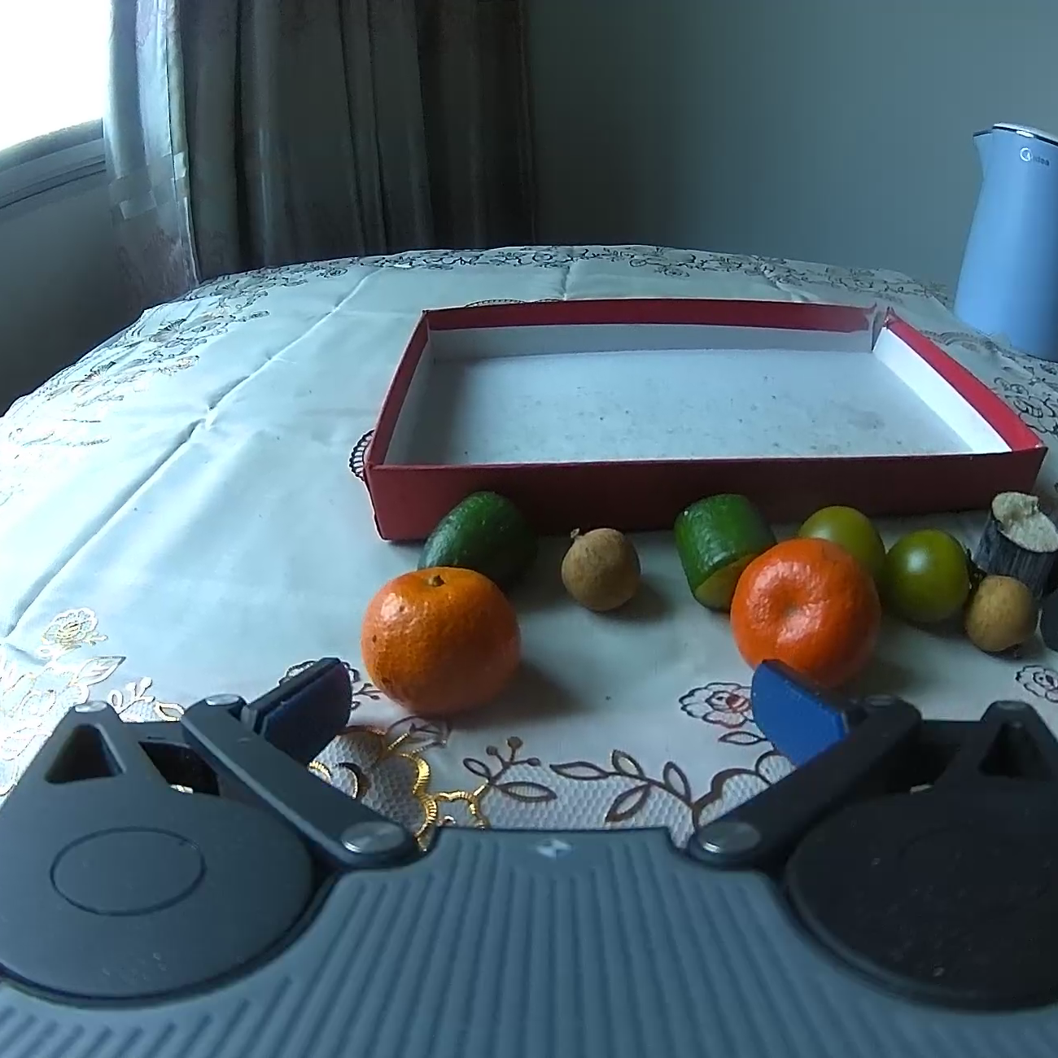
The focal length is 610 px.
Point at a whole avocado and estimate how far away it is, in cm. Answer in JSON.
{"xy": [482, 537], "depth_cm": 19.2}
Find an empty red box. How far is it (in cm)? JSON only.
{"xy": [700, 487], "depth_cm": 21.3}
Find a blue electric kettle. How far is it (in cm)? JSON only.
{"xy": [1033, 244], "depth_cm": 39.7}
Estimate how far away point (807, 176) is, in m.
0.986
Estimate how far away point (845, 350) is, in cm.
37.6
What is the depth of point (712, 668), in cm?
17.5
